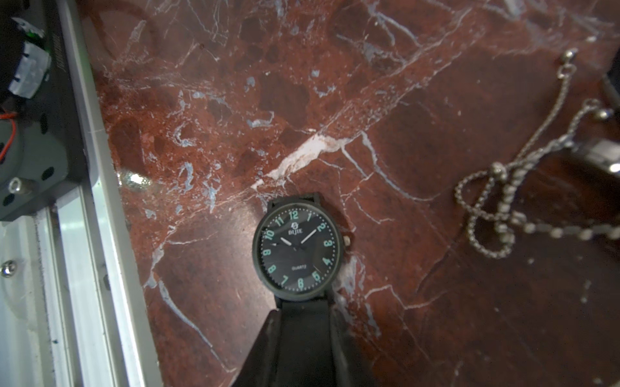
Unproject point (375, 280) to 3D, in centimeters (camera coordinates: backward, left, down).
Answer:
(-9.7, -3.2, 3.5)

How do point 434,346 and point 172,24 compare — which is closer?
point 434,346

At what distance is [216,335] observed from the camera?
0.110m

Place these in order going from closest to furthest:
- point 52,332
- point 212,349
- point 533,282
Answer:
1. point 533,282
2. point 212,349
3. point 52,332

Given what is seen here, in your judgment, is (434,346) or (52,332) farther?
(52,332)

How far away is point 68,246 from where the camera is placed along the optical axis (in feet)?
0.451

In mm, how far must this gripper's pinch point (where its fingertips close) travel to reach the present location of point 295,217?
42

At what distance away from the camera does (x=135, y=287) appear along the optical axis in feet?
0.411

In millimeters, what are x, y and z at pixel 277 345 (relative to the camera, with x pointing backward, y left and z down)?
(-79, 9, 51)

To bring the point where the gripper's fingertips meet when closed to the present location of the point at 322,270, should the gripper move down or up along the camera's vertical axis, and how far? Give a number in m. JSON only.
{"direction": "up", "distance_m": 0.021}

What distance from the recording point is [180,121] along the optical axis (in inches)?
5.30

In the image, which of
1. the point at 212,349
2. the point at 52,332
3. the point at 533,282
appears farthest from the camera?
the point at 52,332

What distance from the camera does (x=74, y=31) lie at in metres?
0.169

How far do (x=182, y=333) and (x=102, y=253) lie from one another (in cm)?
7.1

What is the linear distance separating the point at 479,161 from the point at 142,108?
192mm

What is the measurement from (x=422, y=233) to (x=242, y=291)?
89mm

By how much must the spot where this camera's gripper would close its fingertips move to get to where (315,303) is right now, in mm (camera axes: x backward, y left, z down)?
(1, -5, -7)

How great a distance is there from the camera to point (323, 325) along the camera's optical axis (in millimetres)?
88

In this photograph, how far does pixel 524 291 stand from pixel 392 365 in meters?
0.058

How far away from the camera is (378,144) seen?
105mm

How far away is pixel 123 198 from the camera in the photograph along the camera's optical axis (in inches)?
5.35

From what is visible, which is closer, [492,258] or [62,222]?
[492,258]

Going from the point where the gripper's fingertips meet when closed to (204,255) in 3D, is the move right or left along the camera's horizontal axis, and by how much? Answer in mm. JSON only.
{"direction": "left", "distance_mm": 53}

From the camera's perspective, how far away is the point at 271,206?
106mm

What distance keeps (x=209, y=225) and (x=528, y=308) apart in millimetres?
145

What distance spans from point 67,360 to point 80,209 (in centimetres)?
8.2

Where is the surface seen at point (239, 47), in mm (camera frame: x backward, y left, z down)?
(-132, 38, -83)
